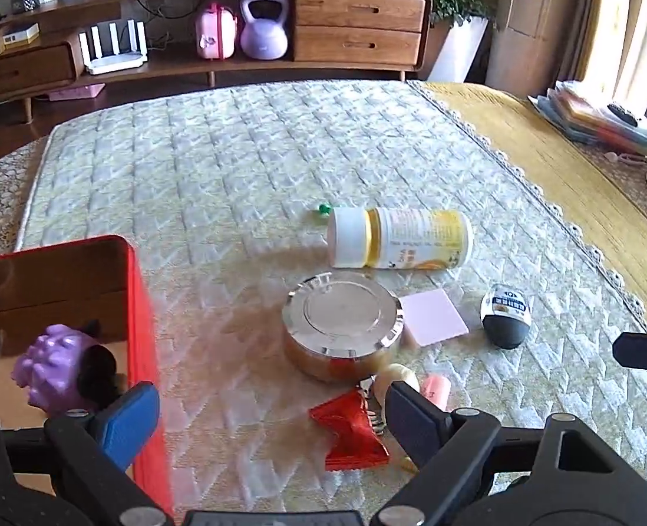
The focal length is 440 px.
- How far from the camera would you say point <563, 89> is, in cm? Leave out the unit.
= 62.9
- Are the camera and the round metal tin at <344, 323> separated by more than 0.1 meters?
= yes
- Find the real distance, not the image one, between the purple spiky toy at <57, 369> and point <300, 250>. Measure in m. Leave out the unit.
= 0.205
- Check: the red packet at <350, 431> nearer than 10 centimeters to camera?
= no
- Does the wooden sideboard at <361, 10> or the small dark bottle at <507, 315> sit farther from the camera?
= wooden sideboard
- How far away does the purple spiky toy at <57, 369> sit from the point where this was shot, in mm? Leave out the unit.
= 193
